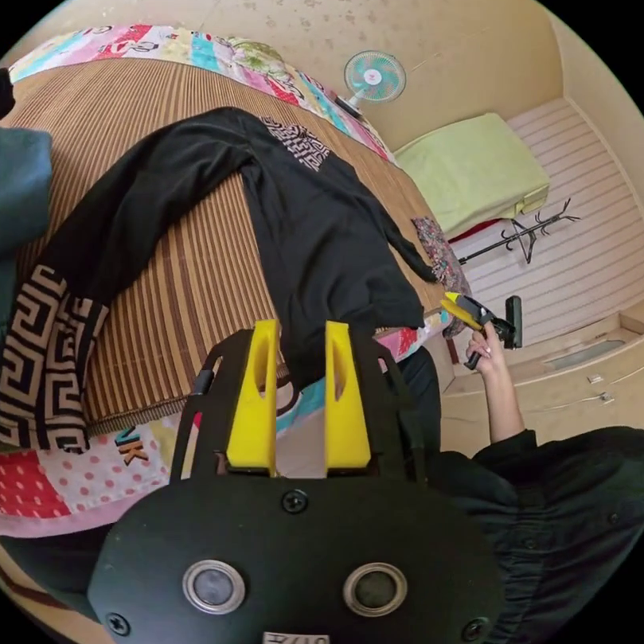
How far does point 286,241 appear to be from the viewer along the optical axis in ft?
1.065

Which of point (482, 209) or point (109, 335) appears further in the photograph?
point (482, 209)

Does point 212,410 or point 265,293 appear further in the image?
point 265,293

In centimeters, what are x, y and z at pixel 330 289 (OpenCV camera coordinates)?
(1.3, -4.9, 33.6)

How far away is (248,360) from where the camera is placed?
3.64 inches

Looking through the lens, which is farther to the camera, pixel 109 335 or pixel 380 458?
pixel 109 335

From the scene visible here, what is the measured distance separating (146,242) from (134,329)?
0.315 ft

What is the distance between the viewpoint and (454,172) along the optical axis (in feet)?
5.404

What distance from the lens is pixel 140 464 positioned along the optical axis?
0.139 meters

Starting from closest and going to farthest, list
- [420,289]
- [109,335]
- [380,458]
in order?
[380,458], [109,335], [420,289]

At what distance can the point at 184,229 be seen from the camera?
0.743ft

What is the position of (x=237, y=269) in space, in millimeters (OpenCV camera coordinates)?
(-104, -66, 263)

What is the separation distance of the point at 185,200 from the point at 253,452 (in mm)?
293

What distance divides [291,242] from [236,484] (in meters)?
0.327

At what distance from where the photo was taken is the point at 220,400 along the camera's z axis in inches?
2.96

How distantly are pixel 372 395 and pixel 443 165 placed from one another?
2508mm

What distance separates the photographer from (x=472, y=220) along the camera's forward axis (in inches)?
69.84

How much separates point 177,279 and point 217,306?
5.4 centimetres

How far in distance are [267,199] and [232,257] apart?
128mm

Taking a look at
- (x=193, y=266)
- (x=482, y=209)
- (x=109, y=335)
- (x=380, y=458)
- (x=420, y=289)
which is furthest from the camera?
(x=482, y=209)

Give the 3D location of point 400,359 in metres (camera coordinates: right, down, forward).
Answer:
(0.185, 0.086, 0.505)

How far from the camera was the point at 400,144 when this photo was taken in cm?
183.4

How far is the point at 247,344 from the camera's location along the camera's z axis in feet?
0.331
